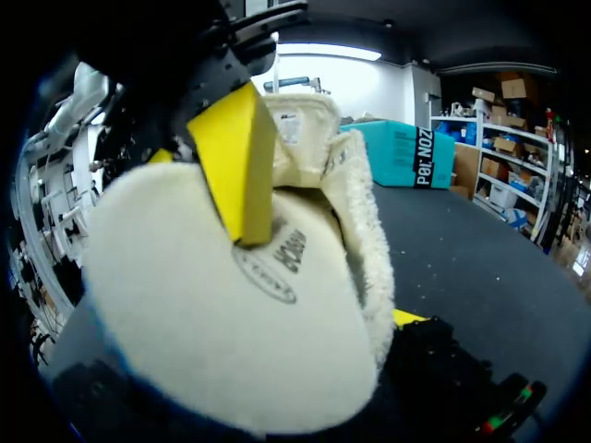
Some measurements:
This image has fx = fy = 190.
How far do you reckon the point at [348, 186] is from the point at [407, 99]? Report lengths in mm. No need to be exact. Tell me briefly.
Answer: About 4324 millimeters.
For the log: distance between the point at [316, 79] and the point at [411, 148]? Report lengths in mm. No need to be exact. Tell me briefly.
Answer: Estimated: 1722 millimeters.
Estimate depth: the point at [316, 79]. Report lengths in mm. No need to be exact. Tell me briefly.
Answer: Roughly 1432 millimeters from the viewpoint.
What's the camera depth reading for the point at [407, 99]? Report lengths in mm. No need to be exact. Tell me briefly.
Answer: Roughly 2796 millimeters from the viewpoint.
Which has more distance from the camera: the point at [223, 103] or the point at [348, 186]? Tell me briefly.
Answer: The point at [348, 186] is more distant.
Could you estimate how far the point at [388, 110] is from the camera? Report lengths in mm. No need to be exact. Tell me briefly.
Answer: Estimated at 2929 millimeters.
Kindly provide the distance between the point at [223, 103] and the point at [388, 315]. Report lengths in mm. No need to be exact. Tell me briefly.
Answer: Looks like 80 millimeters.
